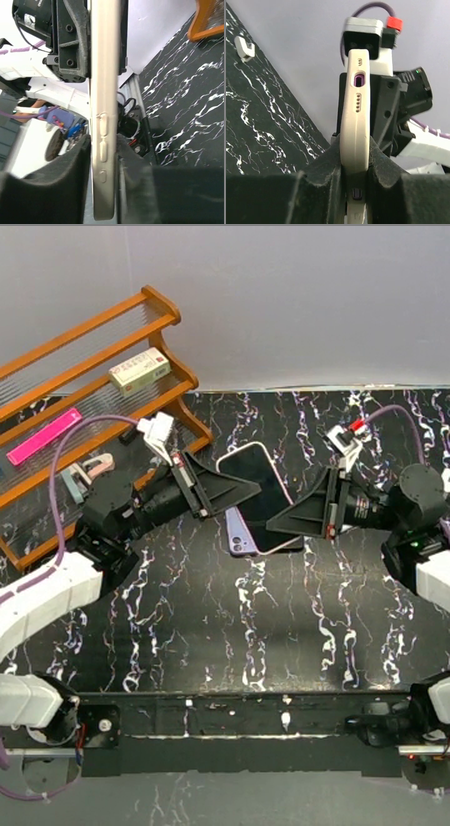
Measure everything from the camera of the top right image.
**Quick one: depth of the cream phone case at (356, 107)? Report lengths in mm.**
92 mm

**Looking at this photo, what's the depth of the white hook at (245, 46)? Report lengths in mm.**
571 mm

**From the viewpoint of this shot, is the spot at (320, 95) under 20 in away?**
No

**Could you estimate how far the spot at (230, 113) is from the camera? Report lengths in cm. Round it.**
46 cm

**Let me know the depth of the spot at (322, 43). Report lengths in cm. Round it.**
67 cm

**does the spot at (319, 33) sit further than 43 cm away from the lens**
Yes

